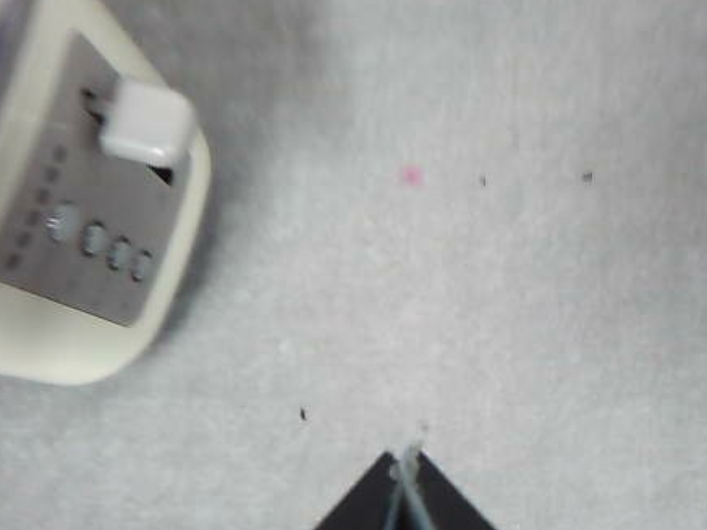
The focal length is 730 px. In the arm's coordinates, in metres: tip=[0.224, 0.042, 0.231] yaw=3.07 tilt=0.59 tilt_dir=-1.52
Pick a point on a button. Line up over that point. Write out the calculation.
Button: pixel (63, 222)
Spot straight below the gripper: (444, 475)
Offset right in the picture ≈ -0.124 m
Offset up in the picture ≈ 0.080 m
Picture right, in the arm's axes = (cos(yaw), sin(yaw)) = (cos(3.07), sin(3.07)) = (-0.997, 0.072)
Picture up, in the arm's axes = (-sin(yaw), cos(yaw)) = (-0.072, -0.997)
Move = offset right · picture right + offset up · picture up = -0.124 · (-0.997, 0.072) + 0.080 · (-0.072, -0.997) = (0.118, -0.089) m
Goal = tip + move = (0.224, 0.042) + (0.118, -0.089) = (0.342, -0.047) m
Length of the move = √(0.118² + (-0.089)²) = 0.148 m
Lined up already (within 0.02 m)? 0.148 ≥ 0.02, so no
